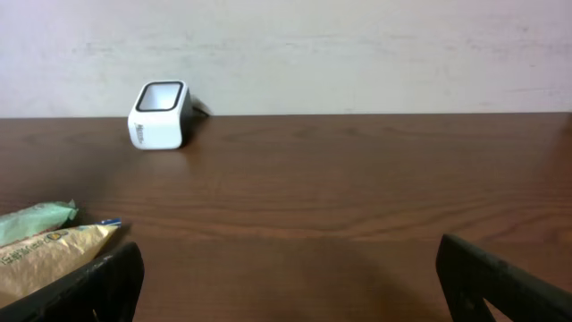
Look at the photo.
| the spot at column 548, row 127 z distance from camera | 520 mm |
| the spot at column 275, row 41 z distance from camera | 538 mm |
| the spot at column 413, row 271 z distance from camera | 274 mm |
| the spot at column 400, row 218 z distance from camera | 336 mm |
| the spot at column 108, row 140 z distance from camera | 539 mm |
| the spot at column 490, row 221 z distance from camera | 326 mm |
